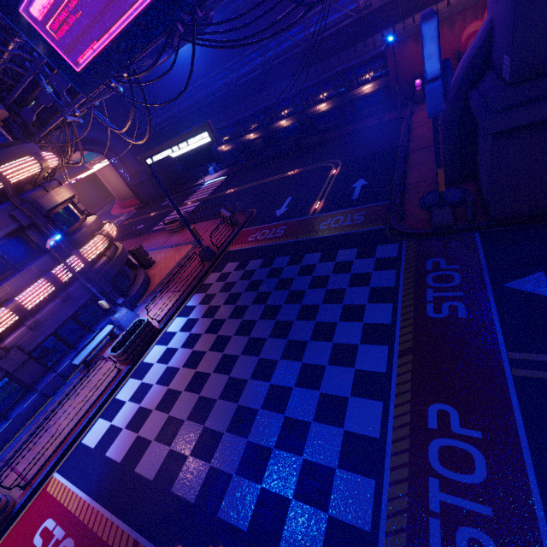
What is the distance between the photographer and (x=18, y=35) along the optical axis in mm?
13094

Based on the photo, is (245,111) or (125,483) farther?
(245,111)

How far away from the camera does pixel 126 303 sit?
1695cm

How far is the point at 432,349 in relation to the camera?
7973 millimetres

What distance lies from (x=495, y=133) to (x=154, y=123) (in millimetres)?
41834

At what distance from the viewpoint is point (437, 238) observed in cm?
1143

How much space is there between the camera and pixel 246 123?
117 ft

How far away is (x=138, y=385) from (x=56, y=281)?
22.0 ft

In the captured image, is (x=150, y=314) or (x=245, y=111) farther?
(x=245, y=111)

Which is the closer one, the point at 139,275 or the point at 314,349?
the point at 314,349

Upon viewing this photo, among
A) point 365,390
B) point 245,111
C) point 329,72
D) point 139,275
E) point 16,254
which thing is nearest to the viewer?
point 365,390

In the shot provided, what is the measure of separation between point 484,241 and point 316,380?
817 cm

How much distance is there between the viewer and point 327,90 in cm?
3008

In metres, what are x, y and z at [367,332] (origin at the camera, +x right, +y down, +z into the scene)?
(3.19, 2.02, 9.31)

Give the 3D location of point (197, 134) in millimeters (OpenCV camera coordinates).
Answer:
(-3530, -6483, 12766)

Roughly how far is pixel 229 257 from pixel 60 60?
42.2 ft

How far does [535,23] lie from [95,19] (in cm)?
1554

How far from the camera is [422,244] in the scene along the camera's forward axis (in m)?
11.5

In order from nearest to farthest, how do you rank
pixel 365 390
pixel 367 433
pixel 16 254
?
pixel 367 433 → pixel 365 390 → pixel 16 254

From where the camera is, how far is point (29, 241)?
45.4 ft

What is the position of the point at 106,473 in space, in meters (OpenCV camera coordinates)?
(-5.67, 6.77, 9.27)

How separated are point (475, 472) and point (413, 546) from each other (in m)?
1.93

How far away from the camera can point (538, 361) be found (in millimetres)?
6707
